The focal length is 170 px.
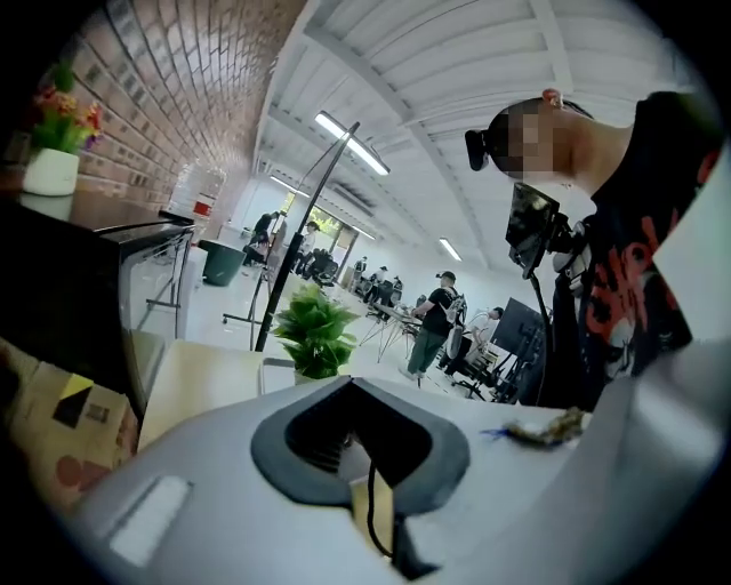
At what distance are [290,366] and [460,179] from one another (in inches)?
116.39

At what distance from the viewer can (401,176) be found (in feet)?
9.020

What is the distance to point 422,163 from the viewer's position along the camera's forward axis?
7.183 ft

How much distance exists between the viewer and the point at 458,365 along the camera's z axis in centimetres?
277.0

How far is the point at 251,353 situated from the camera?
1.579 feet

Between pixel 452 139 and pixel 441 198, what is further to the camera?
pixel 441 198

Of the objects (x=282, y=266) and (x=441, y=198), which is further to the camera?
(x=441, y=198)

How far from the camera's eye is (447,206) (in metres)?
2.945

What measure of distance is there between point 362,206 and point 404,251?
1.774 metres

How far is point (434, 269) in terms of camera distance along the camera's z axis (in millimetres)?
4484

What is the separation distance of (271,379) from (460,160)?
2.780 m

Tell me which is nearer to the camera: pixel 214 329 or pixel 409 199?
pixel 214 329

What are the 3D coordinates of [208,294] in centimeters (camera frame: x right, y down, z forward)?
(-214.5, 4.9, 183.4)

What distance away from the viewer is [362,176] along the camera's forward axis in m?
3.135

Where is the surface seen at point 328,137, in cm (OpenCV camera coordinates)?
(-69.2, -268.8, 239.7)

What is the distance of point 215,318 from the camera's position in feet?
4.943

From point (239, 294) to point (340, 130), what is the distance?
2674mm
